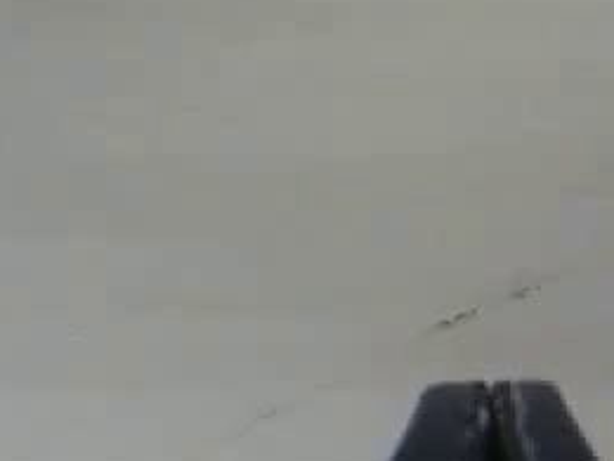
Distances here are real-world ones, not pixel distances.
range the spot at <185, 265> to the spot at <456, 277> ... 0.094 m.
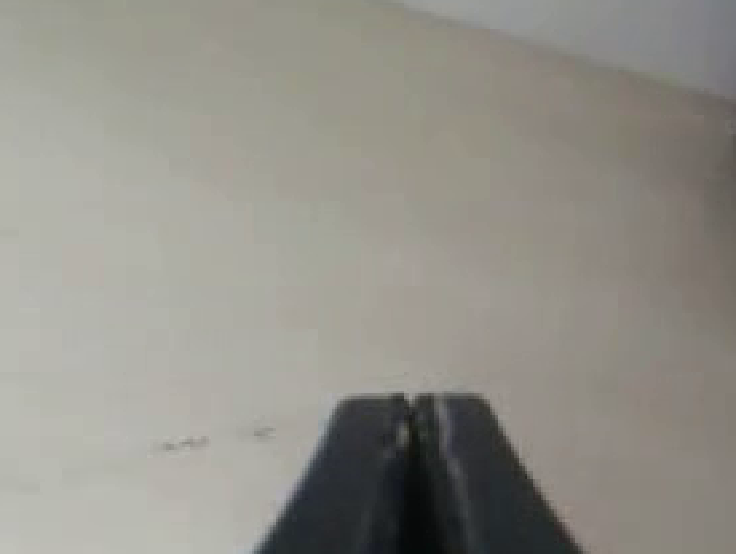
range the spot at <111, 499> to the spot at <555, 544> ... 0.284 m.
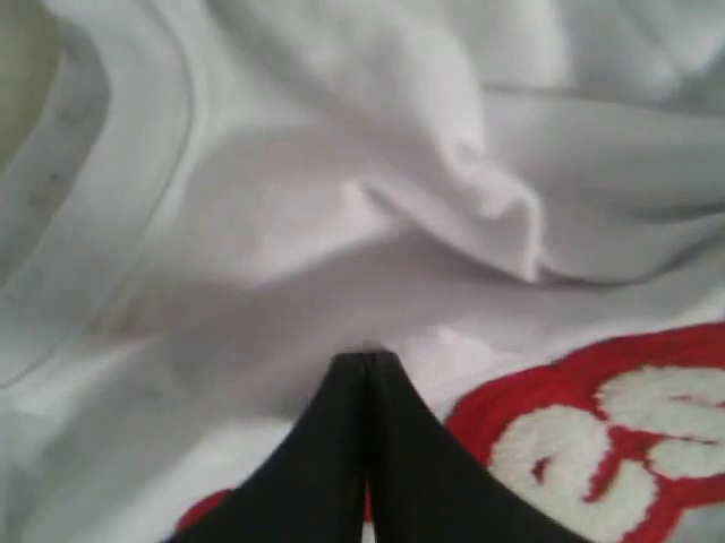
range the T-shirt at pixel <341, 204> to the collar at pixel <126, 148> ... 0.045 m.
